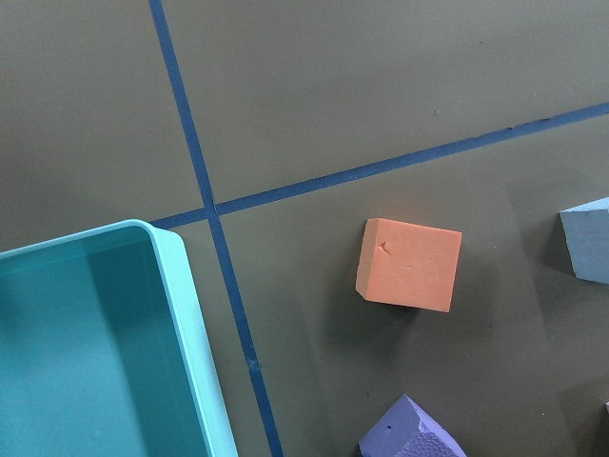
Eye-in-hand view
* **the surface at 370,221 ↔ the surface at 107,132 distance:** 0.231 metres.
* **the surface at 341,196 ↔ the surface at 431,412 distance:** 0.206 metres.
* **the surface at 25,41 ↔ the surface at 490,174 distance:** 0.410 metres.
* **the surface at 25,41 camera range:** 0.366 metres.
